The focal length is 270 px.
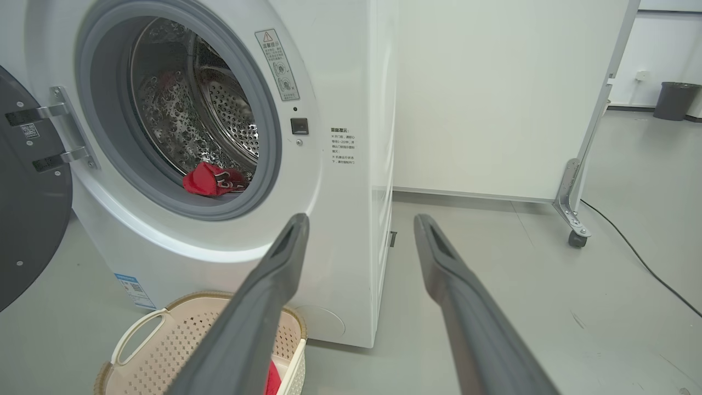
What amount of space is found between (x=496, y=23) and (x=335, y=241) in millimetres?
691

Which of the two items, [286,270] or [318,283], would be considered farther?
[318,283]

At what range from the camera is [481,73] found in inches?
28.79

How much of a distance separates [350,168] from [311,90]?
97 millimetres

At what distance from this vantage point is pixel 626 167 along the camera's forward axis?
4.030 ft

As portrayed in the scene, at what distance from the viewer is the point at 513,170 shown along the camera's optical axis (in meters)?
0.85

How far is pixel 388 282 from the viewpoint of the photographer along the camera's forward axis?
67.8 cm

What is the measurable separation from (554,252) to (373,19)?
825mm

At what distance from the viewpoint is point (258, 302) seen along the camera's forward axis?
0.07 metres

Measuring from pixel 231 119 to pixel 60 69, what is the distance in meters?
0.35

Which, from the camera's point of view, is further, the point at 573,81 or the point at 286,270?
the point at 573,81

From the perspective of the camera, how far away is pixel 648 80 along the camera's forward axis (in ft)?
6.93

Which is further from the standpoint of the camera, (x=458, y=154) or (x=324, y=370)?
(x=458, y=154)

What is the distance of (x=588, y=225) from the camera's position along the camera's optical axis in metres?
0.86

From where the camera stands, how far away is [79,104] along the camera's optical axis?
373 millimetres

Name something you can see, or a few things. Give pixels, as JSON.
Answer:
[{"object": "dark bin", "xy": [674, 99]}, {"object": "black cable", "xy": [636, 253]}]

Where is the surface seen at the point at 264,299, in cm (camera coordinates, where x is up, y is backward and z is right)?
(-2.6, -6.7, -2.1)

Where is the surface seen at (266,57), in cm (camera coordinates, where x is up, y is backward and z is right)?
(15.0, -29.4, -9.1)
